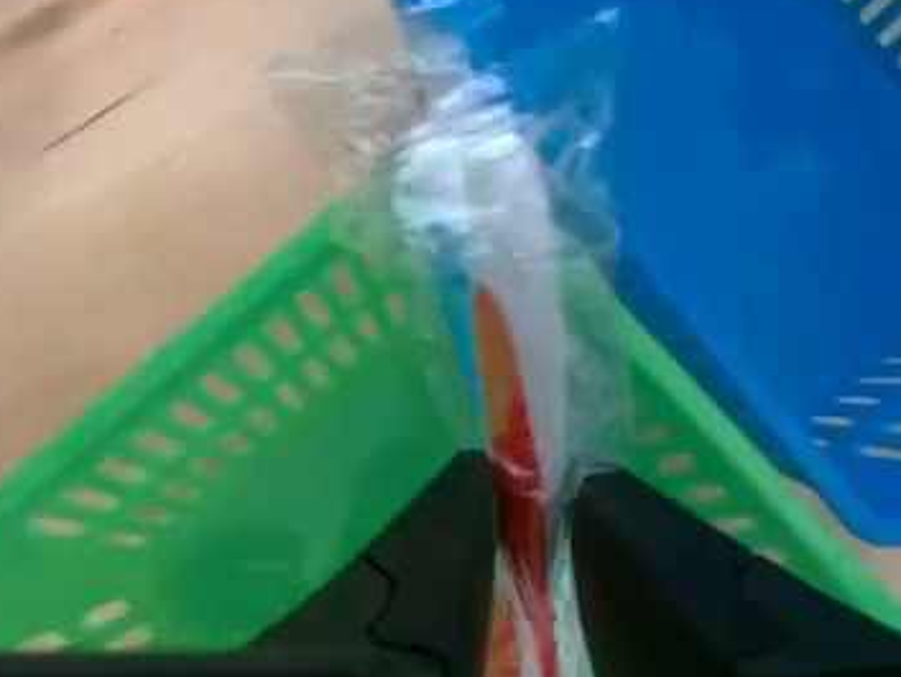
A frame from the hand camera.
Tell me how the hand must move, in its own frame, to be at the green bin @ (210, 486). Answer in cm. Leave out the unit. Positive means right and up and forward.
(-6.2, -2.9, 5.5)
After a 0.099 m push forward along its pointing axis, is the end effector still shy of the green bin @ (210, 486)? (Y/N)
N
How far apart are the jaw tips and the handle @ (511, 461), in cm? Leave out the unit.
1.2
